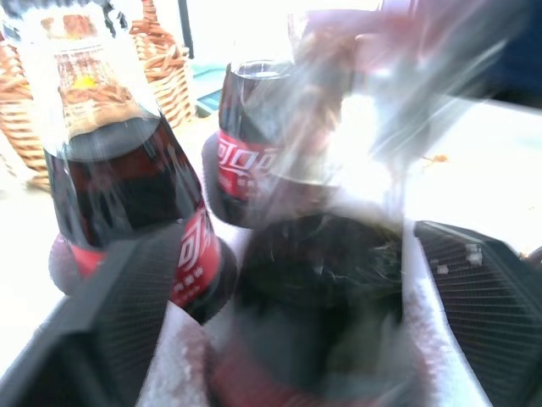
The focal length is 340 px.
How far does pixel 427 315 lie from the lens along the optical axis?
0.338 feet

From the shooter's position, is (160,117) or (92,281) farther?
(160,117)

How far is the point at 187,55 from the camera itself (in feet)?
1.20

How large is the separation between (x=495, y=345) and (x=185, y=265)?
0.09 m

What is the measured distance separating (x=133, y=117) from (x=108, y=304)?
6.8cm

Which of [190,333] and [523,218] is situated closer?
[190,333]

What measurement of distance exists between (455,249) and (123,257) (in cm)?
7.9

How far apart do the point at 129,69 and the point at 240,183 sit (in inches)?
3.33

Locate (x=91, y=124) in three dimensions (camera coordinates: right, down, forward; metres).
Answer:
(-0.055, -0.025, 0.102)

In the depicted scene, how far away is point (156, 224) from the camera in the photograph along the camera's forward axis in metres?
0.12

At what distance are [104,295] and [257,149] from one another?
0.380 feet

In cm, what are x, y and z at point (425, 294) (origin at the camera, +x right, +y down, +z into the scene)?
(4.9, 2.8, 10.4)

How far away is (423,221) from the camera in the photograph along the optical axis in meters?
0.10

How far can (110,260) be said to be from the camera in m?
0.07

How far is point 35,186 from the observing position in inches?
12.16

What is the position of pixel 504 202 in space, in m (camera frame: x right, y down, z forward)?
(0.218, -0.003, 0.308)

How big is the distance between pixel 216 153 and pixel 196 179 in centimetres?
5.1

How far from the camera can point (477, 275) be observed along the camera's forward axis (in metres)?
0.07

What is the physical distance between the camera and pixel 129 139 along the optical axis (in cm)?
10.7

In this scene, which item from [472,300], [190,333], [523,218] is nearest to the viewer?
[472,300]

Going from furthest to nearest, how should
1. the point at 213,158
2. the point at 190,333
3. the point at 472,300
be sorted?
the point at 213,158 > the point at 190,333 > the point at 472,300

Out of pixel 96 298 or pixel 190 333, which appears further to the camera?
pixel 190 333

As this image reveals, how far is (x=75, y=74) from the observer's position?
3.70 inches
